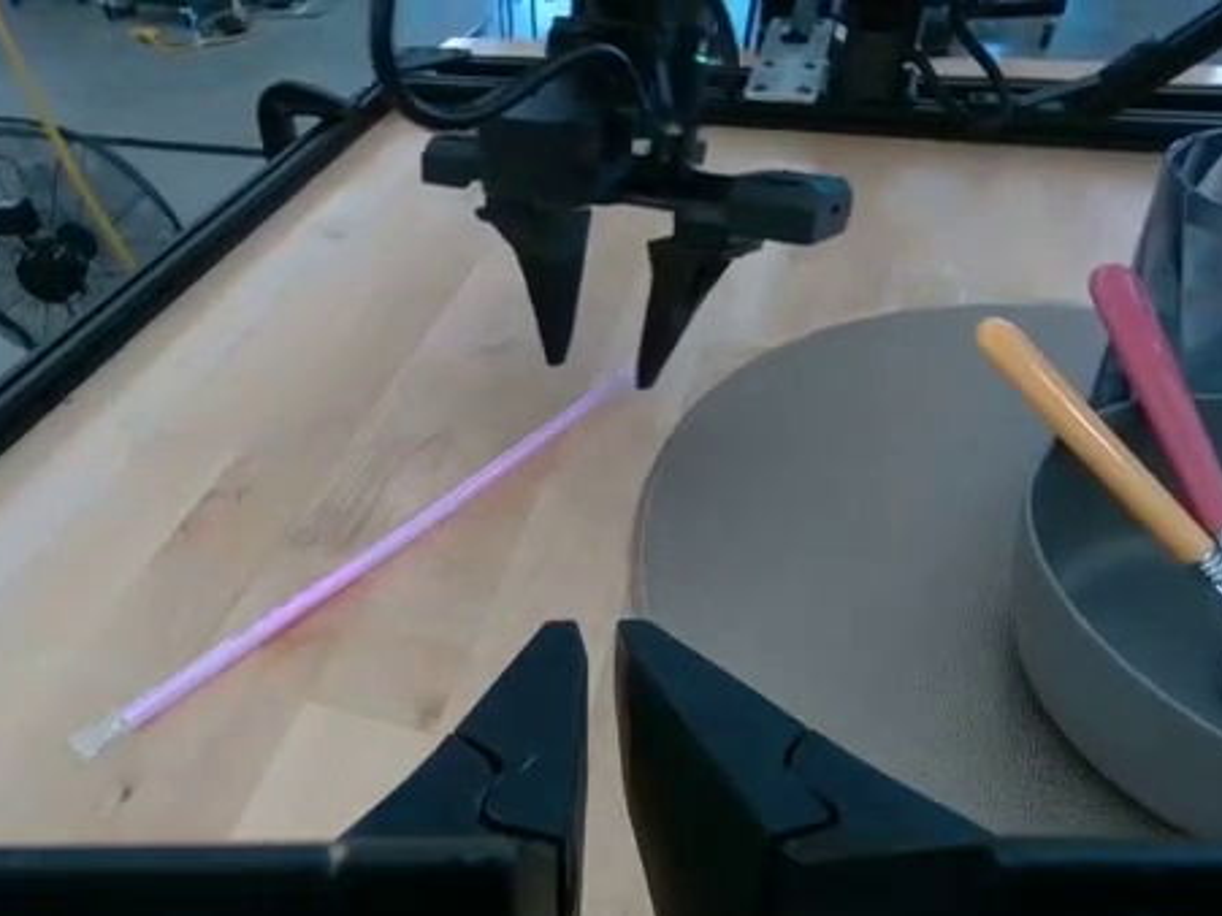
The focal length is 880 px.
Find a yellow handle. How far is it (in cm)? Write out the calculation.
Pixel: (1009, 350)
Edges: (983, 322), (1200, 557)
Apparent size = √((1200 - 983)² + (557 - 322)²) = 320 px
True size ≈ 9.7 cm
Depth = focal length × true size / apparent size = 880 × 9.7 / 320 = 26.7 cm
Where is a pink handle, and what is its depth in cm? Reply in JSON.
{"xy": [1117, 294], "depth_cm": 29.7}
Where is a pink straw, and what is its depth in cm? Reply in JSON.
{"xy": [155, 703], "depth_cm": 30.7}
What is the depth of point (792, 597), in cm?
32.1
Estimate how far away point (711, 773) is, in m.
0.07
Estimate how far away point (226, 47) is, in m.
3.90
